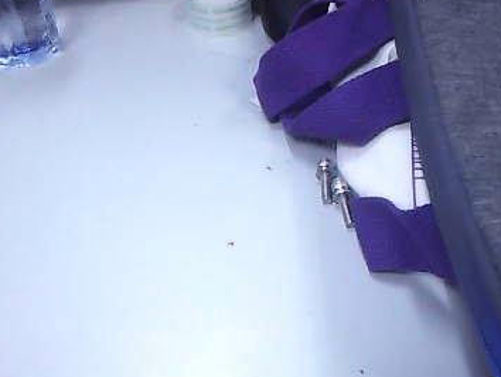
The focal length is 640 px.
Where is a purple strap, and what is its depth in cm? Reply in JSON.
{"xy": [364, 105], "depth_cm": 30.8}
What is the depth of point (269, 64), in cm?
33.9
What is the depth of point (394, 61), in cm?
30.6
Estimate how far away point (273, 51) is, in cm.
33.6
